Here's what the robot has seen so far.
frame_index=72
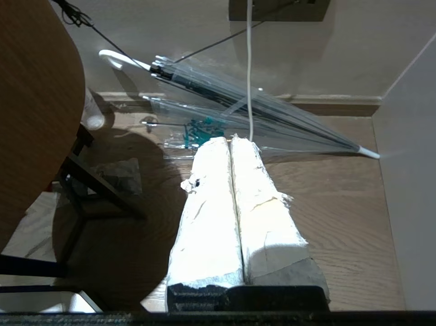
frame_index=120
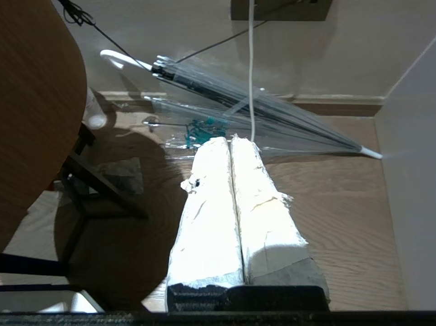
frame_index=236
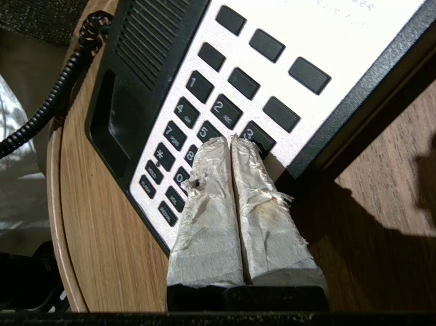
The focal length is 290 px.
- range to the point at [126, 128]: 21.2 centimetres
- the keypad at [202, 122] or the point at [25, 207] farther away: The point at [25, 207]
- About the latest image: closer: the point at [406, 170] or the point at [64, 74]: The point at [406, 170]
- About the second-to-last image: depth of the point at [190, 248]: 7.5 centimetres
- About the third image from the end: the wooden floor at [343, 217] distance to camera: 74.4 centimetres
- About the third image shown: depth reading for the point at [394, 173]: 13.6 centimetres
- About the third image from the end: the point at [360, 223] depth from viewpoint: 74.0 centimetres
